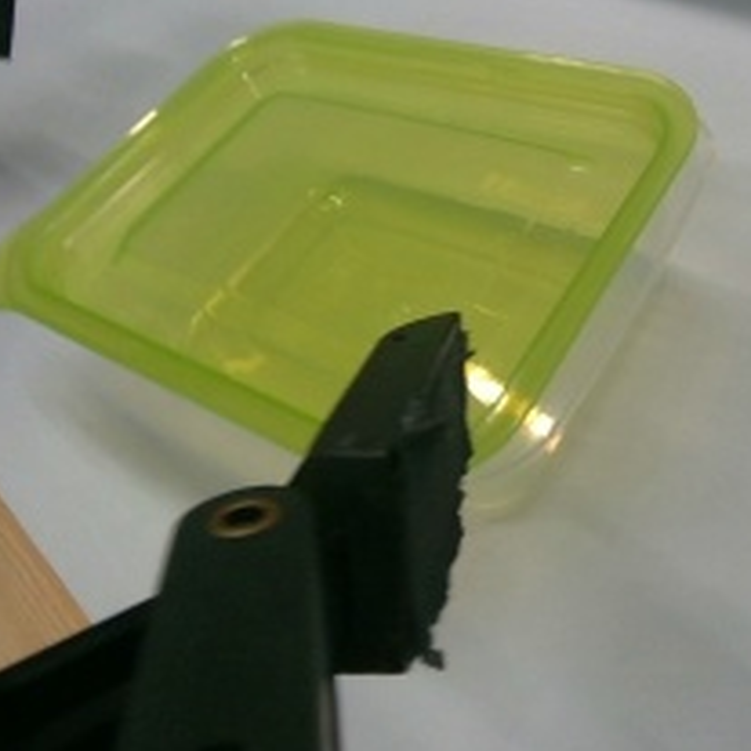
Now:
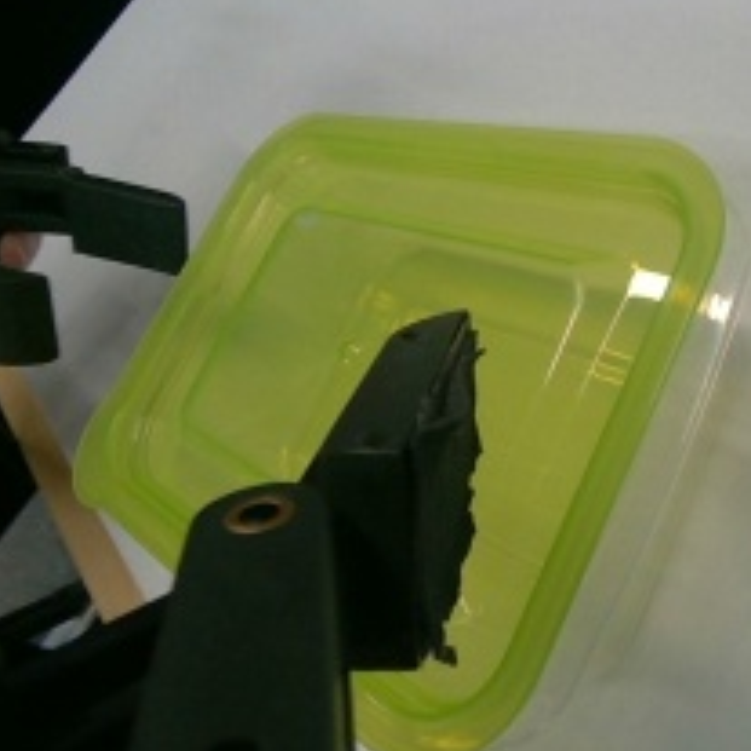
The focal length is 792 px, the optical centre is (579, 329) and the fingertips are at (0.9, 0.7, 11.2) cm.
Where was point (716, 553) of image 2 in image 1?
[626, 423]
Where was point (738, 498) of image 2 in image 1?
[647, 383]
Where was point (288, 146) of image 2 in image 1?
[274, 39]
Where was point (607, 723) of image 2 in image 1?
[523, 559]
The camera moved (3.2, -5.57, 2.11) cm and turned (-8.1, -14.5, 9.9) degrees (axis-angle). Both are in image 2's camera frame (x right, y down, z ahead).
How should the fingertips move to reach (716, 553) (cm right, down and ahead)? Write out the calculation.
Same point in image 1: (626, 423)
Lens distortion: small
Corrected for the turn = (626, 423) rotated by (8.1, 14.5, -9.9) degrees = (840, 285)
Disparity in y = 285 - 553 = -268 px
Pixels from centre = 285 - 329 = -44 px
Depth = (focal length × move down - pixels from centre × move ahead) / disparity = (792 × (-5.57) - (-44) × 2.11) / (-268) = (-4411.44 - (-92.84)) / (-268) = -4318.6 / (-268) = 16.1 cm
Right of the camera = (x - centre x) × depth / focal length = (716 - 579) × 16.1 / 792 = 2.8 cm
Down from the camera = (y - centre y) × depth / focal length = (553 - 329) × 16.1 / 792 = 4.6 cm
Offset = (right, down, depth) - fingertips = (2.8, 4.6, 16.1) - (0.9, 0.7, 11.2) = (1.9, 3.9, 4.9) cm
If I closed now, would that point be between the fingertips? no
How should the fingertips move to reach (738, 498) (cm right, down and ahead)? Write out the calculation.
Same point in image 1: (647, 383)
Lens distortion: small
Corrected for the turn = (647, 383) rotated by (8.1, 14.5, -9.9) degrees = (857, 239)
Disparity in y = 239 - 498 = -259 px
Pixels from centre = 239 - 329 = -90 px
Depth = (focal length × move down - pixels from centre × move ahead) / disparity = (792 × (-5.57) - (-90) × 2.11) / (-259) = (-4411.44 - (-189.9)) / (-259) = -4221.54 / (-259) = 16.3 cm
Right of the camera = (x - centre x) × depth / focal length = (738 - 579) × 16.3 / 792 = 3.3 cm
Down from the camera = (y - centre y) × depth / focal length = (498 - 329) × 16.3 / 792 = 3.5 cm
Offset = (right, down, depth) - fingertips = (3.3, 3.5, 16.3) - (0.9, 0.7, 11.2) = (2.4, 2.8, 5.1) cm
If I closed now, would that point be between the fingertips? no
